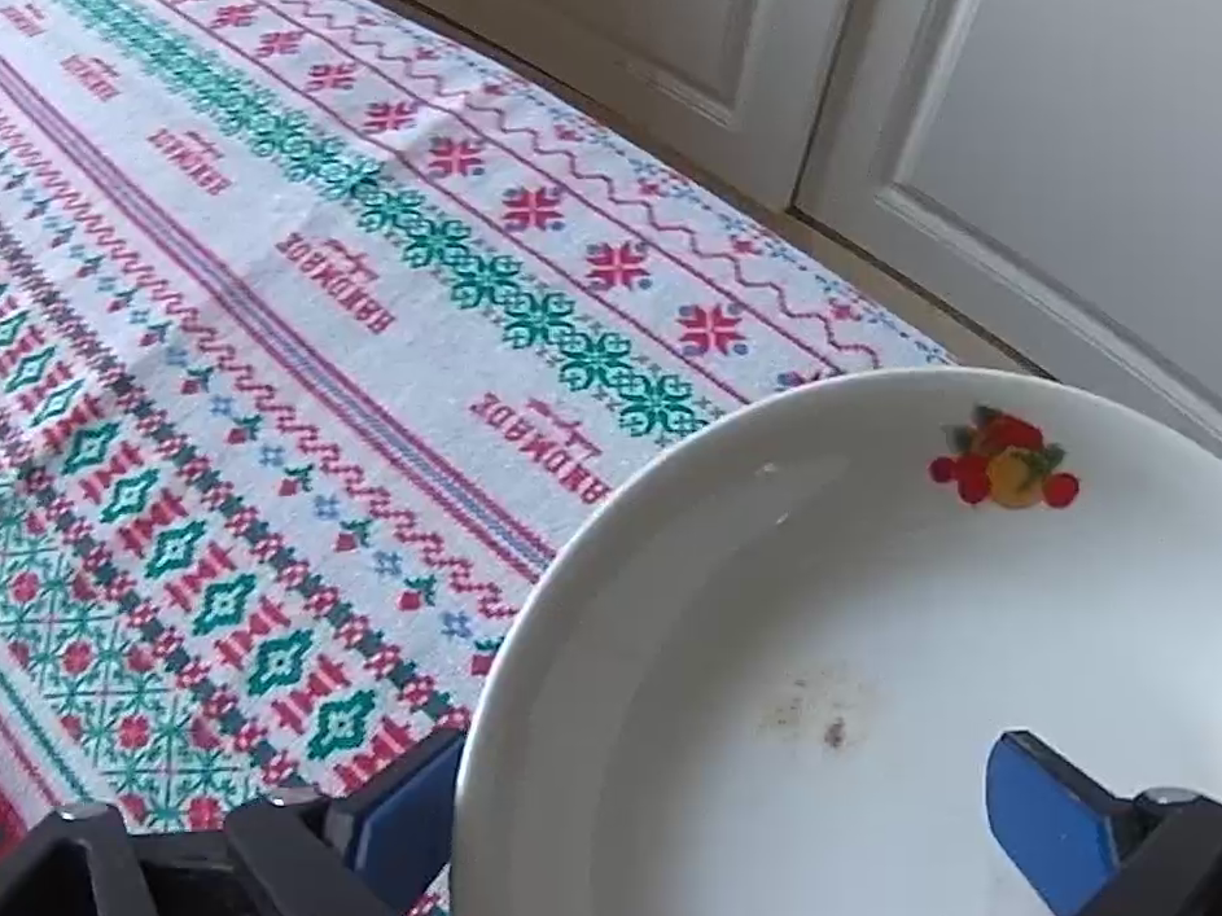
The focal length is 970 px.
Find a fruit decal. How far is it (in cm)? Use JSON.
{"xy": [1008, 468], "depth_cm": 18.0}
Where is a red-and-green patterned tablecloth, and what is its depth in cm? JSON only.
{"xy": [205, 319], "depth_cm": 19.8}
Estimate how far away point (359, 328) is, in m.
0.205
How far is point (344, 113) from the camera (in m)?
0.237
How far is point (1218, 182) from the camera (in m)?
0.603
